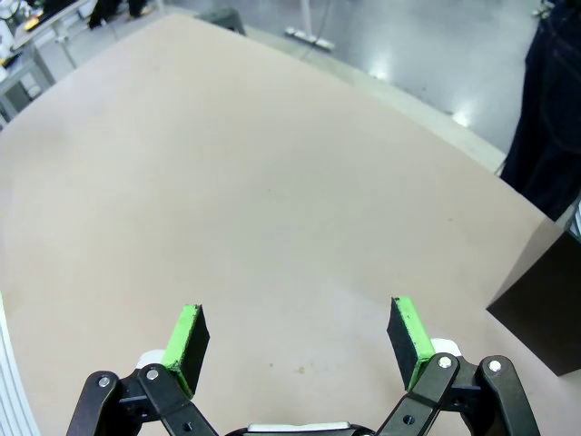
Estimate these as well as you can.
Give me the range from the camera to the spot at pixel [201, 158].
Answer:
16.2 inches
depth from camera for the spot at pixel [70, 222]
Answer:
15.3 inches
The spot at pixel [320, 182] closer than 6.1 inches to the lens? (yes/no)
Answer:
no
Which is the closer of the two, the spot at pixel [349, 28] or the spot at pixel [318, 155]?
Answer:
the spot at pixel [318, 155]
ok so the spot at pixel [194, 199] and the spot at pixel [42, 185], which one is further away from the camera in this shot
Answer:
the spot at pixel [42, 185]
